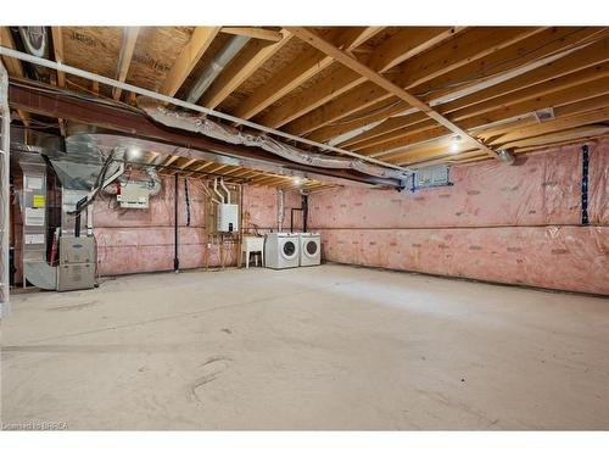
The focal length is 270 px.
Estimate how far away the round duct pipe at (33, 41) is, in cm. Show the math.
Opposite edges: (35, 26), (35, 56)
True span ~ 19.9 cm
Apparent span = 56 - 26 = 30 px
Depth = focal length * true span / apparent span = 270 * 19.9 / 30 = 179.1 cm
